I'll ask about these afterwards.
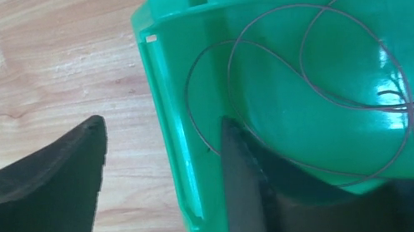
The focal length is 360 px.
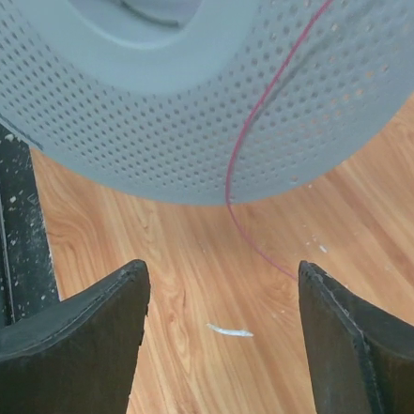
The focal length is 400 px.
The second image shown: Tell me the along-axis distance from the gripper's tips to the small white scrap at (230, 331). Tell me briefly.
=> Close to 5 centimeters.
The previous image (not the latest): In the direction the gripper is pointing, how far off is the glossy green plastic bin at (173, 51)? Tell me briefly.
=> 4 centimeters from the fingertips.
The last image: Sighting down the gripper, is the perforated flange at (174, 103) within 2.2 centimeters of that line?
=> No.
